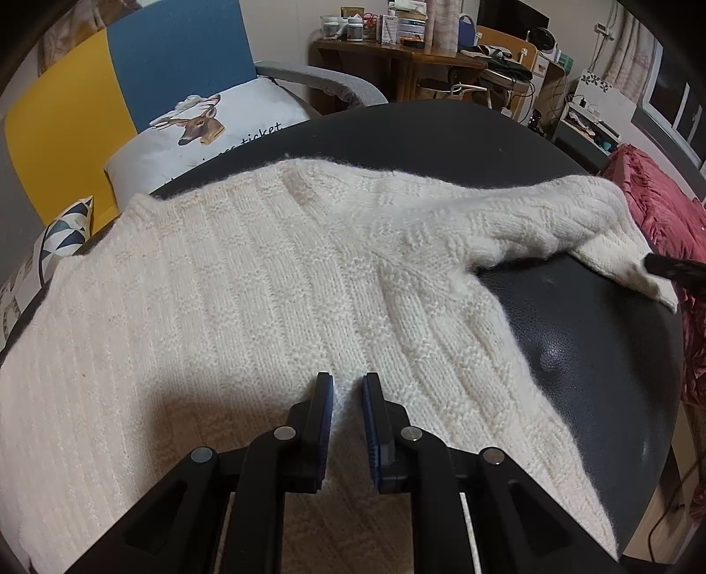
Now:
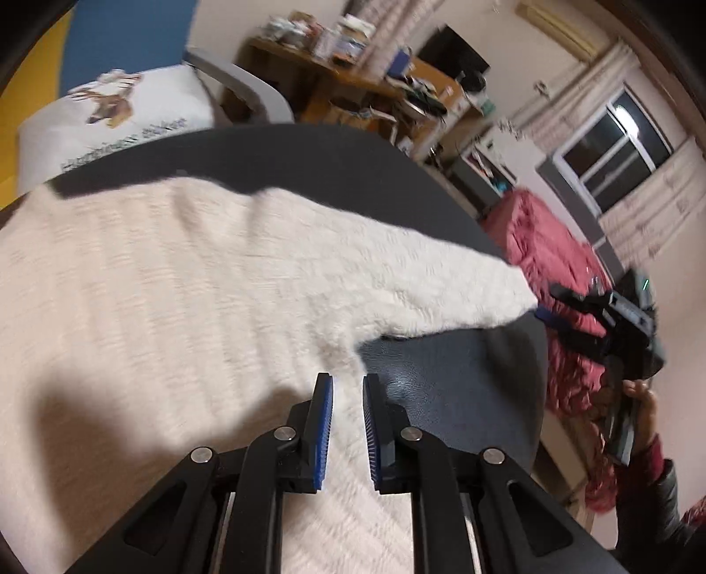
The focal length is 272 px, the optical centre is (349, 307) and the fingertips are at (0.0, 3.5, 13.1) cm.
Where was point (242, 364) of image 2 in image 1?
[373, 333]
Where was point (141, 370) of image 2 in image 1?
[262, 344]
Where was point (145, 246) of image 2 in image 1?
[260, 225]
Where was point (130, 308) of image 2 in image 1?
[248, 284]
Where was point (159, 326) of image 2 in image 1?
[281, 298]
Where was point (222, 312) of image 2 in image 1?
[349, 278]
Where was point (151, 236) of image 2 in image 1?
[265, 216]
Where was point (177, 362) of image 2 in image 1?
[302, 334]
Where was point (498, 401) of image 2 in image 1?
[632, 374]
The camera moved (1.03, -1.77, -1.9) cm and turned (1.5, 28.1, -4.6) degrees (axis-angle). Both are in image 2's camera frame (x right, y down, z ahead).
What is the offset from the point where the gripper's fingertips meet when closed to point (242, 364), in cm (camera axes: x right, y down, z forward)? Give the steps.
Match in image 1: (373, 333)
Lens distortion: too large to triangulate
Estimated depth ≈ 15.1 cm
Right of the camera ≈ -6.5 cm
Down from the camera ≈ 3.4 cm
Offset = (right, down, depth) - fingertips = (-6.5, 3.4, 15.1) - (0.0, 3.5, 13.1) = (-6.5, -0.1, 2.0) cm
Between the fingers? no
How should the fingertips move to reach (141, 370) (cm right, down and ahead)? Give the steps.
Match in image 1: (262, 344)
Lens distortion: too large to triangulate
Estimated depth ≈ 11.4 cm
Right of the camera ≈ -11.5 cm
Down from the camera ≈ 3.5 cm
Offset = (right, down, depth) - fingertips = (-11.5, 3.5, 11.4) - (0.0, 3.5, 13.1) = (-11.5, 0.0, -1.7) cm
Between the fingers? no
